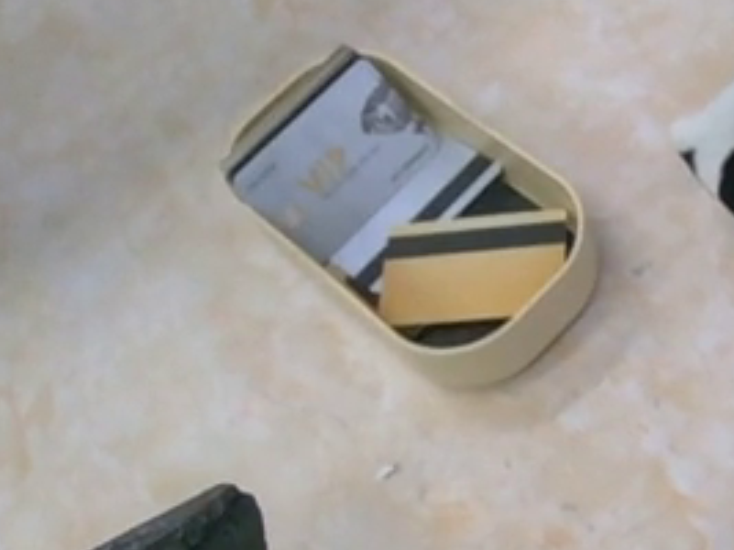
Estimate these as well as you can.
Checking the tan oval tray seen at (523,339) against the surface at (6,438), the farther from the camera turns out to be the surface at (6,438).
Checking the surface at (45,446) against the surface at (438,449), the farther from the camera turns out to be the surface at (45,446).
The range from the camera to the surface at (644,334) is 51.5 centimetres.
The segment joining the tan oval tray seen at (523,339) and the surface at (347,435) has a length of 9.5 centimetres.
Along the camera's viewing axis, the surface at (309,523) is 53.0 centimetres out.
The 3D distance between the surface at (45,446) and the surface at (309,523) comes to 14.7 centimetres.
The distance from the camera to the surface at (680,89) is 57.6 centimetres.
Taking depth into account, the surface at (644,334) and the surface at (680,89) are 13.7 centimetres apart.
